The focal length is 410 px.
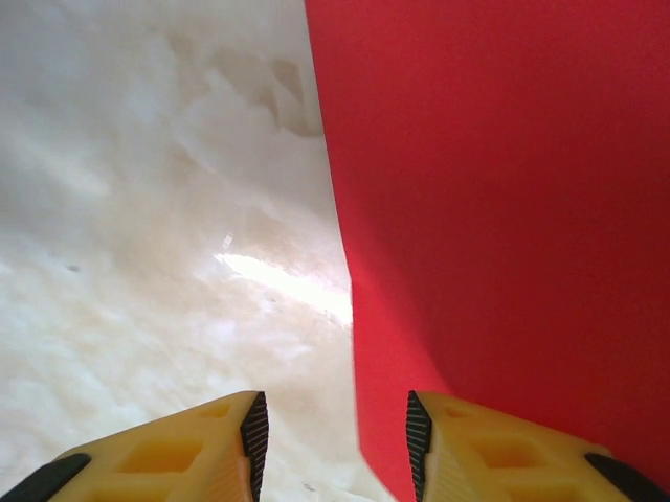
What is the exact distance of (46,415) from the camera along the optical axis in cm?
20.6

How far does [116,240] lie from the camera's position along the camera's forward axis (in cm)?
16.2

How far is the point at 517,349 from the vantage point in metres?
0.131

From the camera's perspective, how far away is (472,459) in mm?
62

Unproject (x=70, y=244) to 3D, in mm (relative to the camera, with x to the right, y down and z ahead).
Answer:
(-109, -5, 168)

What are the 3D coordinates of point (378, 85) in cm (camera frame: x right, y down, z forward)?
(1.3, -5.0, 12.2)

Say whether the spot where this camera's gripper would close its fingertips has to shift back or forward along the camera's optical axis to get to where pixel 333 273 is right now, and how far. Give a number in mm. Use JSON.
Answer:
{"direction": "forward", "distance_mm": 52}

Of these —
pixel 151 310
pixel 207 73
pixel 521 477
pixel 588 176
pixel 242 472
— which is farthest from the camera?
pixel 151 310

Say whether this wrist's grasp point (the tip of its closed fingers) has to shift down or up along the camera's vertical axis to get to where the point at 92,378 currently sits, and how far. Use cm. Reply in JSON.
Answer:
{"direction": "down", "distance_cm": 2.2}

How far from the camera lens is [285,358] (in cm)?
16.1

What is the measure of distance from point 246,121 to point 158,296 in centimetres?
8.0

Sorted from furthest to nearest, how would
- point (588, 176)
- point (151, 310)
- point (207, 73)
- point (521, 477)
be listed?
1. point (151, 310)
2. point (207, 73)
3. point (588, 176)
4. point (521, 477)

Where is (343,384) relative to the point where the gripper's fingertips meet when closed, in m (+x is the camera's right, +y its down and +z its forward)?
(0.003, 0.014, 0.065)

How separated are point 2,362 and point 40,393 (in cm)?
2.4

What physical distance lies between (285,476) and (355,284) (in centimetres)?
10.0

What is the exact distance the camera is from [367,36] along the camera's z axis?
4.65 inches

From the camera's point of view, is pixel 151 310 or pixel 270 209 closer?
pixel 270 209

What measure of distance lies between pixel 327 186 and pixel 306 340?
2.33 inches

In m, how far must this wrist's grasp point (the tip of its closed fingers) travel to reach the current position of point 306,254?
0.064

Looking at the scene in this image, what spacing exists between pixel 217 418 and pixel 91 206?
0.121 m

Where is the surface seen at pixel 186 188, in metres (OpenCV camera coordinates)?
(-0.053, -0.024, 0.148)

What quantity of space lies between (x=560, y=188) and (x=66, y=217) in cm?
17.9

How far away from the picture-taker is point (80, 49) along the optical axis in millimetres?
140

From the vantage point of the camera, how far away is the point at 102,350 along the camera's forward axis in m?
0.183

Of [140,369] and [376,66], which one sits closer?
[376,66]

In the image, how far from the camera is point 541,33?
0.107 meters

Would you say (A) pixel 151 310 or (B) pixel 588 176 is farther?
(A) pixel 151 310
